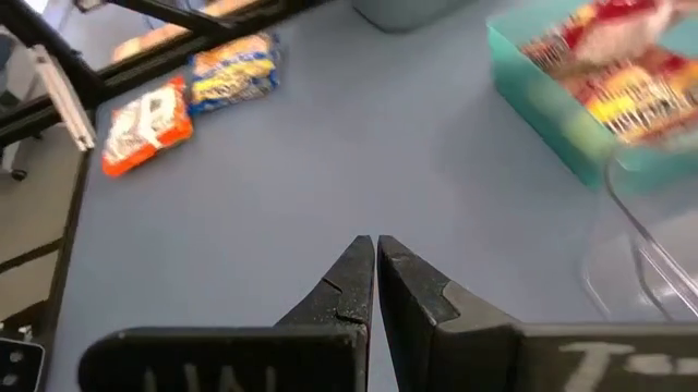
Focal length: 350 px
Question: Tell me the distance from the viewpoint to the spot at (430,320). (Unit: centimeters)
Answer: 6.2 cm.

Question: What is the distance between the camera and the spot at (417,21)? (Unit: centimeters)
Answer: The depth is 45.7 cm.

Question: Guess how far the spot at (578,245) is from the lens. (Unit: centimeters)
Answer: Estimated at 25.7 cm.

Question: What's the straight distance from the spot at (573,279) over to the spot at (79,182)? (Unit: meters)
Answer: Somewhere around 0.547 m.

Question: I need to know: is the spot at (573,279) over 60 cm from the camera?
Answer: No.

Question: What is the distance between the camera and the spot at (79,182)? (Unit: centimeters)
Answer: It's 45.4 cm away.

